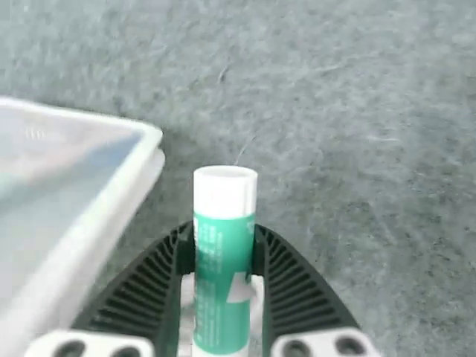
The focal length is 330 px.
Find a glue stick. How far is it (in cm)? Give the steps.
Location: (224, 189)
Edge pixels: (195, 261), (250, 261)
Apparent size = 250 − 195 = 55 px
Actual size ≈ 2.1 cm
Distance = focal length × actual size ÷ apparent size = 330 × 2.1 ÷ 55 = 12.6 cm
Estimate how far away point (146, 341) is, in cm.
8.0
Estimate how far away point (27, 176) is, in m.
0.256
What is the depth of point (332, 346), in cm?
7.9
